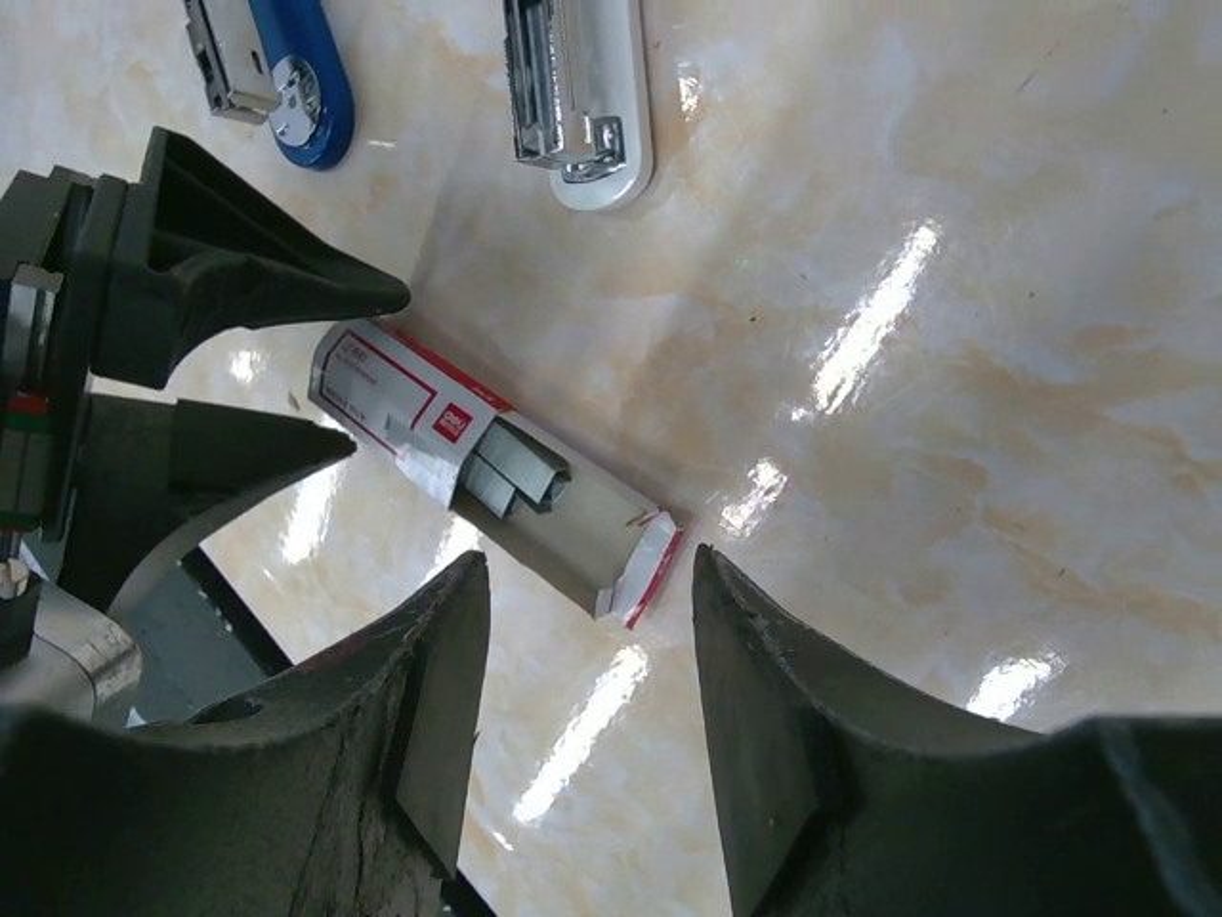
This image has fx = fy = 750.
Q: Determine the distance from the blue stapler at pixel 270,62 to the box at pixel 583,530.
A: 19.0 cm
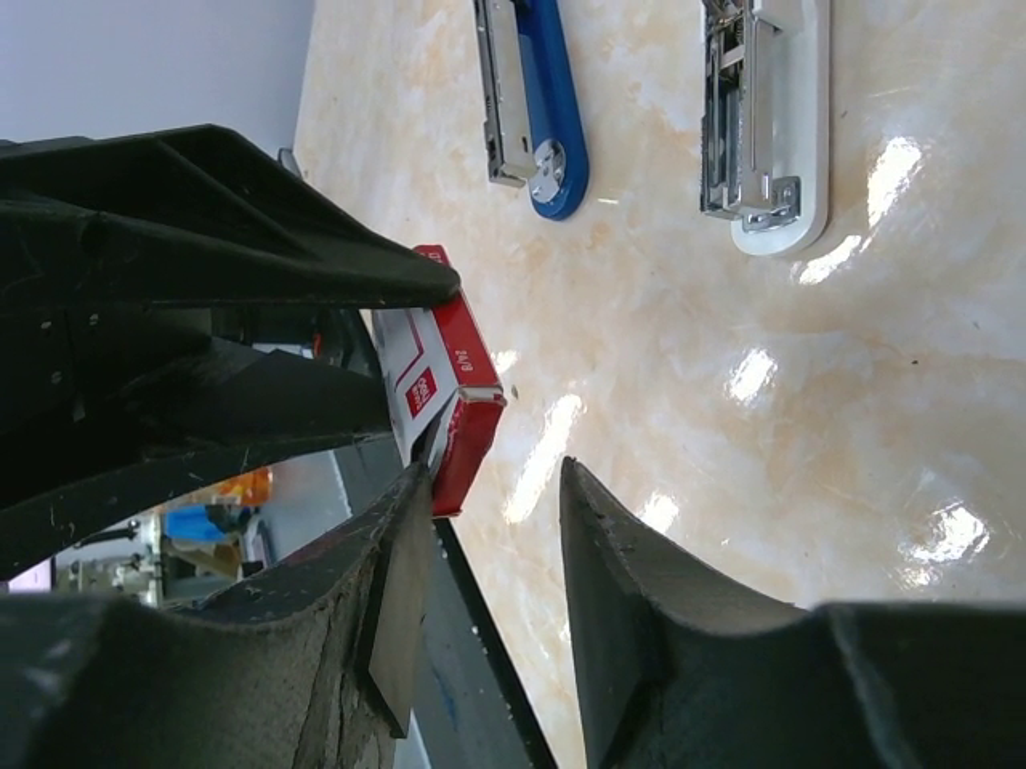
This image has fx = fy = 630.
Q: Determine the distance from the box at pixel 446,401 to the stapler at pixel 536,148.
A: 19.2 cm
